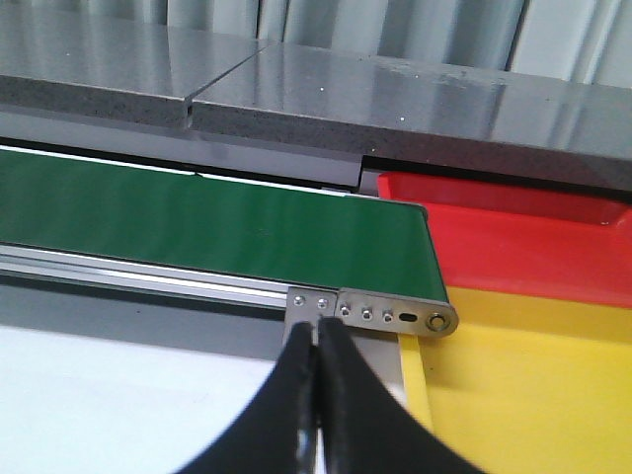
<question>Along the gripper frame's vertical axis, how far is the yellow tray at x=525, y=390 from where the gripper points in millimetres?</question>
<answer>164 down</answer>
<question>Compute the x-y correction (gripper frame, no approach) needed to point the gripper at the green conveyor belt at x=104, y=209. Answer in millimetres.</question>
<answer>168 left; 52 down</answer>
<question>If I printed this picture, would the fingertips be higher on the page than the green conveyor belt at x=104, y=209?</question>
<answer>No</answer>
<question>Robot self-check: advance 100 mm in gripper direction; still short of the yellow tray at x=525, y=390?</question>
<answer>Yes</answer>
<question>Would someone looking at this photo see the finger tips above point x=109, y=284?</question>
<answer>No</answer>
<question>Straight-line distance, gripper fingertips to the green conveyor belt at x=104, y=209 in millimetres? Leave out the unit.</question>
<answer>318</answer>
